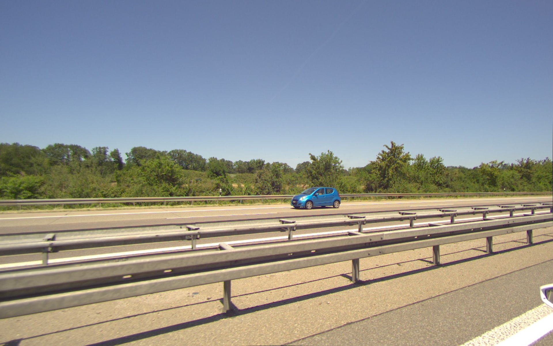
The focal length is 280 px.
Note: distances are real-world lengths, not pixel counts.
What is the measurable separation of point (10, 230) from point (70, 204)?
11730mm

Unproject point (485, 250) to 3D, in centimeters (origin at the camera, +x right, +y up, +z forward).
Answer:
(443, -156, 608)

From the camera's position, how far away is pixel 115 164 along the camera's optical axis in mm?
22326

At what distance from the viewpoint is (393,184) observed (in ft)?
119

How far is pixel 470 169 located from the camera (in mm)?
49271

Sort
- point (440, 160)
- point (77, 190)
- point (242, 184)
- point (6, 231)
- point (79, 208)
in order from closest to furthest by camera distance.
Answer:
point (6, 231) < point (79, 208) < point (77, 190) < point (242, 184) < point (440, 160)

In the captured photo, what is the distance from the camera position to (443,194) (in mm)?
38841

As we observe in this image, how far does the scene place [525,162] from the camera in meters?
57.8

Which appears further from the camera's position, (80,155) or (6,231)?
(80,155)

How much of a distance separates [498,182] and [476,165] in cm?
905

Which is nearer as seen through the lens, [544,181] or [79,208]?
[79,208]

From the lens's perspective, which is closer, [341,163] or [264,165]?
[264,165]

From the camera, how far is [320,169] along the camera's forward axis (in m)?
31.3

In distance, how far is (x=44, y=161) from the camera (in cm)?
2080

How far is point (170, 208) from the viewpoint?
17044 millimetres

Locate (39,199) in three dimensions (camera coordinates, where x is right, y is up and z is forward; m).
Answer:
(-14.32, -1.39, 17.00)

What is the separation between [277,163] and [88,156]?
16322 mm

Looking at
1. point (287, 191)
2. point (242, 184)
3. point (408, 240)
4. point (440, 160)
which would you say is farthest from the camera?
point (440, 160)

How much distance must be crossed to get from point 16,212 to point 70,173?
782cm

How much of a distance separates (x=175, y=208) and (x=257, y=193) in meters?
8.40

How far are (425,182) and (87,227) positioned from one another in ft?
137

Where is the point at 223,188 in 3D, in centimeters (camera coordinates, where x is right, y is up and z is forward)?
(-508, -120, 2623)

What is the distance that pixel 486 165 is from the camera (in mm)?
52785
